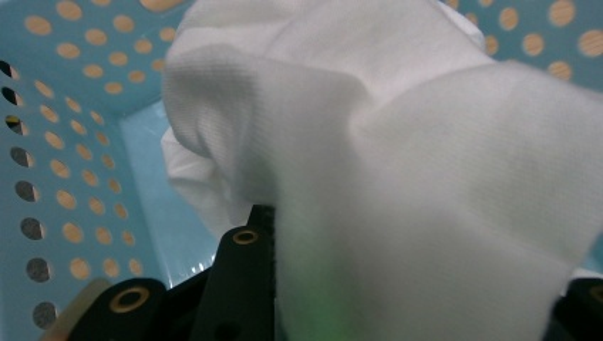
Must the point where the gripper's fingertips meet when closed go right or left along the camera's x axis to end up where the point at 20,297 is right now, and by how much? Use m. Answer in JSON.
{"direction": "left", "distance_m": 0.095}

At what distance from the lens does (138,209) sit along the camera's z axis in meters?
0.172

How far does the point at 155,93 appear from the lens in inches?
7.63

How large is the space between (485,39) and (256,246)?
14.3 cm

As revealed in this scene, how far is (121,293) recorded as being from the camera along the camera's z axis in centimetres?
5.9

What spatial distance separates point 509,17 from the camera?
12.6 cm

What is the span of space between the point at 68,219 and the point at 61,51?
86mm

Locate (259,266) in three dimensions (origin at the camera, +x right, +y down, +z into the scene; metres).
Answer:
(-0.009, 0.020, 0.065)

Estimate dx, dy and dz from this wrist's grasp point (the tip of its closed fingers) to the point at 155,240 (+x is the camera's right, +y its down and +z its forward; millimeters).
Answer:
(-92, 32, 59)

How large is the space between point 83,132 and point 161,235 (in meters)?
0.067

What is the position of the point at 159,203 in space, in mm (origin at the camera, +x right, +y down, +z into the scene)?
(-83, 19, 179)

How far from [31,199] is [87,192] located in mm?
28

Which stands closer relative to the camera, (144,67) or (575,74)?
(575,74)

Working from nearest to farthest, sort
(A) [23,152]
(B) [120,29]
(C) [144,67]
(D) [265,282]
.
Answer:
(D) [265,282], (A) [23,152], (B) [120,29], (C) [144,67]

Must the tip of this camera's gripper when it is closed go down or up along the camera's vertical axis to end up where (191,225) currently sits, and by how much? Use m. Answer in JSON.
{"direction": "down", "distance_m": 0.024}

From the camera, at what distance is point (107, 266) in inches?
5.12

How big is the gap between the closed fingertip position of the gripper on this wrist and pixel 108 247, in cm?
10.2

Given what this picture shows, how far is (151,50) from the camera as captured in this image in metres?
0.170

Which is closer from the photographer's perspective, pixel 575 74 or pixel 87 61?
pixel 575 74

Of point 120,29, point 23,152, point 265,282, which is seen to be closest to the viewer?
point 265,282

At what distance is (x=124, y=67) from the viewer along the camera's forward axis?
0.562ft

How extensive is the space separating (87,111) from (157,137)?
0.038m

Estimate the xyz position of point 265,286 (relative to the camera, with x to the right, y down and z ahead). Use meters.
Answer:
(-0.007, 0.022, 0.059)

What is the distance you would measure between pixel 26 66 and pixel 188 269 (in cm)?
12.5

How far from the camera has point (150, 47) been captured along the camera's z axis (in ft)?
0.553

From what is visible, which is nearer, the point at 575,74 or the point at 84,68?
the point at 575,74

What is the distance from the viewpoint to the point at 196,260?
0.562ft
